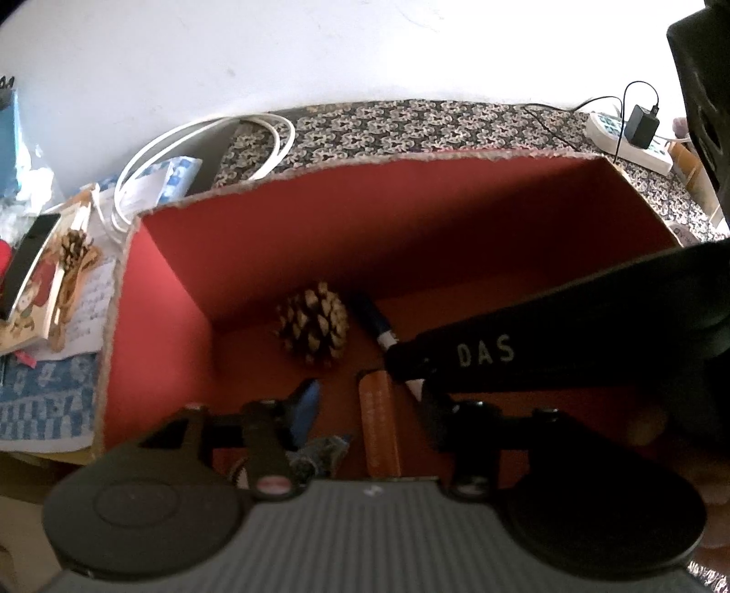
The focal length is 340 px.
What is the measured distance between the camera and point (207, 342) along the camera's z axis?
0.21 m

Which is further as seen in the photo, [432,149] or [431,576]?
[432,149]

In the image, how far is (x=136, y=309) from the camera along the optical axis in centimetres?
12.0

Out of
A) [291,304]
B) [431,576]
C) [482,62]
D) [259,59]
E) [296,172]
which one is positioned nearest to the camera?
[431,576]

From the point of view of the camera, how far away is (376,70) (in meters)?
0.41

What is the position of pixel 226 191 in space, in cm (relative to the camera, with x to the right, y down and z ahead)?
(-7.0, -5.2, 14.1)

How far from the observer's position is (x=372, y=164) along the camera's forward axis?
0.15 m

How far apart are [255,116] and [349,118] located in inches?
5.47

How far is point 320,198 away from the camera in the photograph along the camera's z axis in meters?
0.16

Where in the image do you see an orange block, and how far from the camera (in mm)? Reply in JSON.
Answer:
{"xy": [379, 420], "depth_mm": 195}

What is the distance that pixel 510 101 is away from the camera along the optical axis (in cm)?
47.6

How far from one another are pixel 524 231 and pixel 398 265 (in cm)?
9.5

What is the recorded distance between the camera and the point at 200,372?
184 millimetres

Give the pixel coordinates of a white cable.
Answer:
[205, 137]

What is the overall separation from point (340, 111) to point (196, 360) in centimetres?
39.7

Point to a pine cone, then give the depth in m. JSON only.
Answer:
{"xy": [313, 324], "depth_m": 0.193}

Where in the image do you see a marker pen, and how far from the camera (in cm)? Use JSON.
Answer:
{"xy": [381, 335], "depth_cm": 22.5}

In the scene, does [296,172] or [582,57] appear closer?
[296,172]

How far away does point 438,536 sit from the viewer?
4.5cm

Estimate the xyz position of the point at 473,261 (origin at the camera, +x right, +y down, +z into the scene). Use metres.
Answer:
(0.070, -0.030, 0.238)

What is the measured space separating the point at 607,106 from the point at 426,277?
60.1 centimetres

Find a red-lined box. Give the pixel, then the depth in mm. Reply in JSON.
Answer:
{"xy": [256, 256], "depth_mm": 179}
